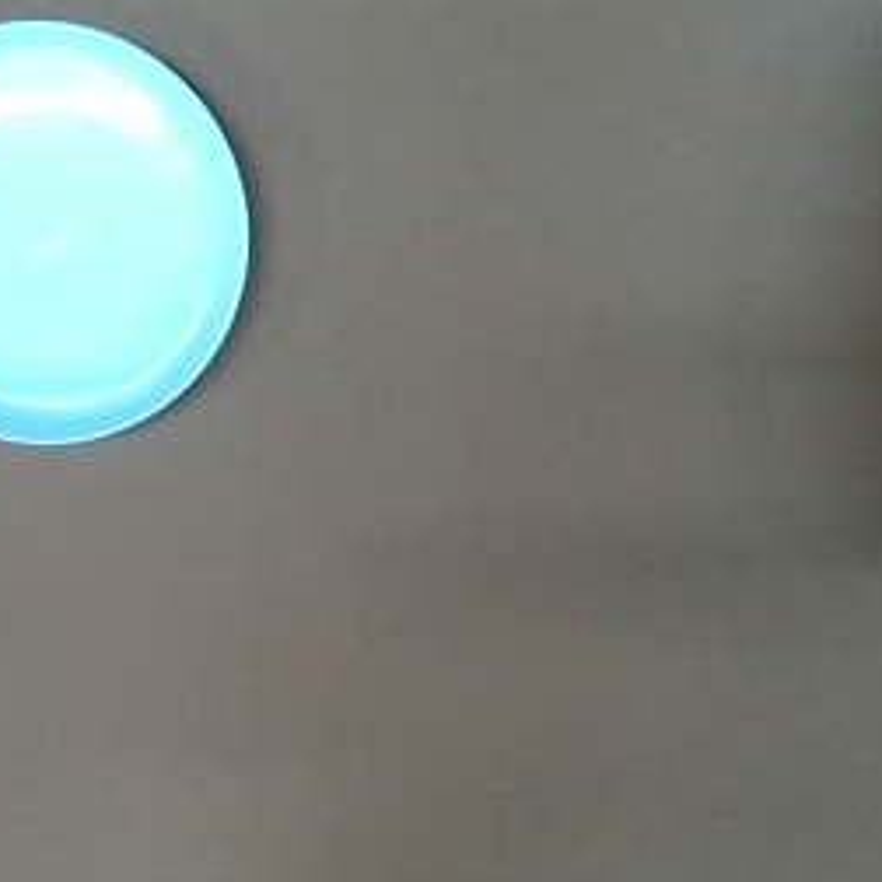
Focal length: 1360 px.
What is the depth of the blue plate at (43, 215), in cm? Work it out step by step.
Real size ≈ 18.5 cm
Edges: (42, 22), (42, 442)
Size in the image = 442 - 22 = 420 px
Distance from the camera = focal length * real size / size in the image = 1360 * 18.5 / 420 = 59.9 cm
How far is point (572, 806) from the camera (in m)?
0.654
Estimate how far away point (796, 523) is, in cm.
62.1
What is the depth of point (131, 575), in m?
0.646
